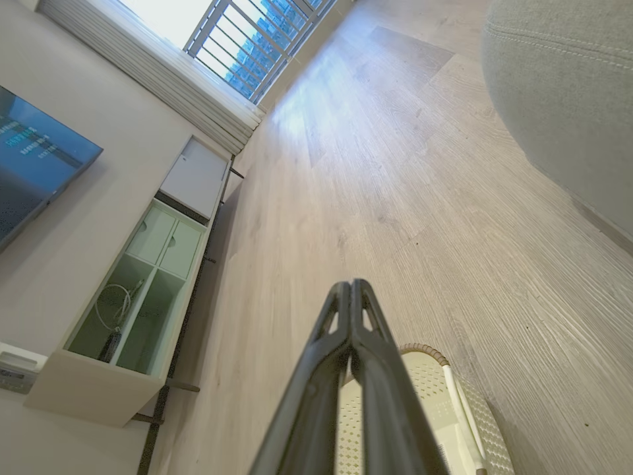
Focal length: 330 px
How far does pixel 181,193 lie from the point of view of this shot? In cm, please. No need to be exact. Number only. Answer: 213
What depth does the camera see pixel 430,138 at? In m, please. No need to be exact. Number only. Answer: 0.98
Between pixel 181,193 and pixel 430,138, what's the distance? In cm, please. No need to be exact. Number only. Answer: 165
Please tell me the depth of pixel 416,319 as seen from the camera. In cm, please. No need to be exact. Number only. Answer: 68
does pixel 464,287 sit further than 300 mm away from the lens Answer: Yes
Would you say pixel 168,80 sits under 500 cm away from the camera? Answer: Yes
